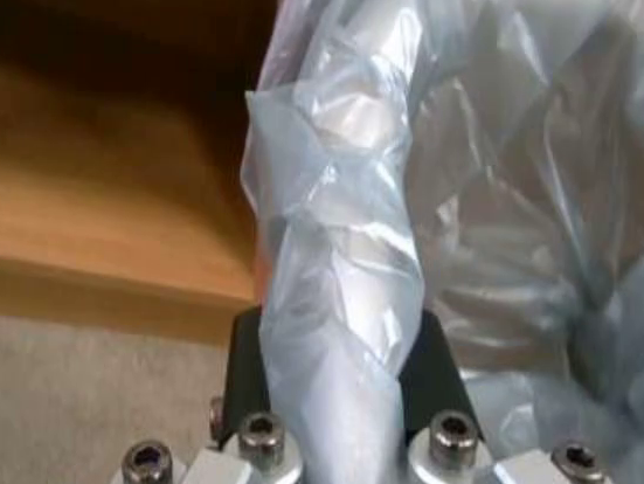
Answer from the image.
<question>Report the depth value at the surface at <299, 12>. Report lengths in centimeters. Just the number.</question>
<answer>16</answer>
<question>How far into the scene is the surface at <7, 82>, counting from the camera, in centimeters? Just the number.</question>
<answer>52</answer>
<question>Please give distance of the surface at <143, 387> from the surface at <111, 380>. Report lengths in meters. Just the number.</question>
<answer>0.03</answer>
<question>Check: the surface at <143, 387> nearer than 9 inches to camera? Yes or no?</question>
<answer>no</answer>
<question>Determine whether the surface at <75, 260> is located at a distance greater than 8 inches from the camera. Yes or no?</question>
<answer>yes</answer>
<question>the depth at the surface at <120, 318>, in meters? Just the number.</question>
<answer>0.49</answer>
